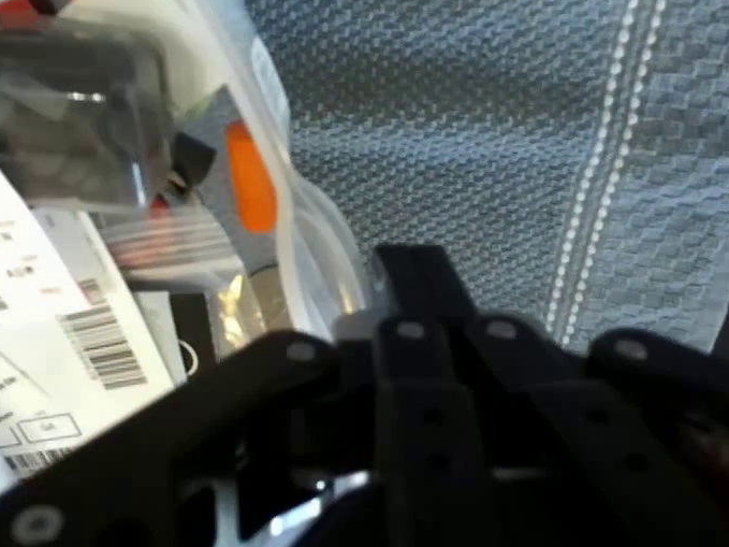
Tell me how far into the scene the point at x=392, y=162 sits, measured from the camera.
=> 292 millimeters
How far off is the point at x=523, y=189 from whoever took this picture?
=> 298 millimeters
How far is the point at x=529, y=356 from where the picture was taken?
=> 126 millimeters
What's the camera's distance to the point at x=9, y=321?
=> 176 millimeters
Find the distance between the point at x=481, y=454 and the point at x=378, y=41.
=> 199 millimeters
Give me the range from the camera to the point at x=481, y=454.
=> 95 millimeters
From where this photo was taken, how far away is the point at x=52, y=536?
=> 83 millimeters
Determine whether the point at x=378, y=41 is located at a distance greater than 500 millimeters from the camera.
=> no
